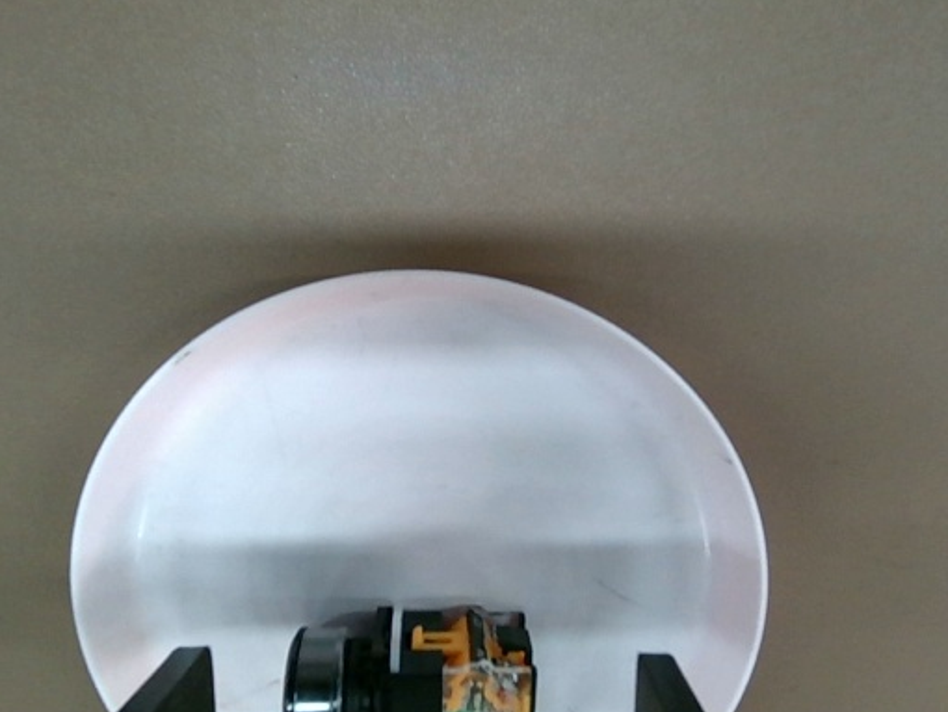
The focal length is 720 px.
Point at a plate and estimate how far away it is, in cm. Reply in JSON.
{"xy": [381, 437], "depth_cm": 19.5}
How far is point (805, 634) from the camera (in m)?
0.216
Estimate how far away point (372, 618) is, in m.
0.212
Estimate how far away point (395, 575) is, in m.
0.208
